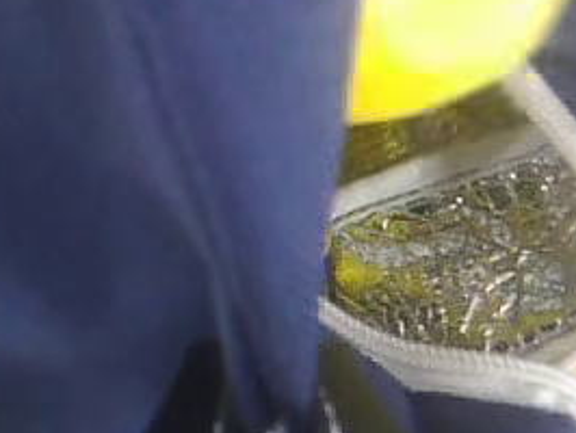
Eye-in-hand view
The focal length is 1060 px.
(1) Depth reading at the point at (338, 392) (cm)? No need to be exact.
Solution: 10 cm
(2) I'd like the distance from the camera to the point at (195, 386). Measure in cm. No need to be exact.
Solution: 11 cm
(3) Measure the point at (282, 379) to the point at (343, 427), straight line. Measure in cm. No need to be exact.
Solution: 1 cm
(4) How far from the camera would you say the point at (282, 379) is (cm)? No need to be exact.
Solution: 11 cm
